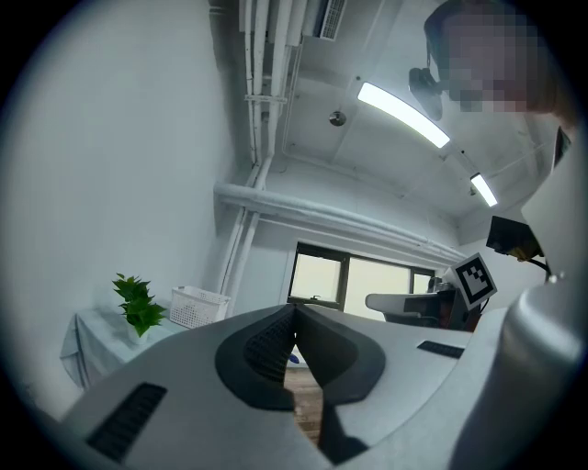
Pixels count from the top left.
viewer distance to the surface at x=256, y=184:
156 cm
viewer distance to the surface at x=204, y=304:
70 cm
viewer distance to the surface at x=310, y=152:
230 cm
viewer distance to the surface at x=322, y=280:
224 cm
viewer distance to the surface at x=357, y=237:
220 cm
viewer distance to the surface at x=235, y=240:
165 cm
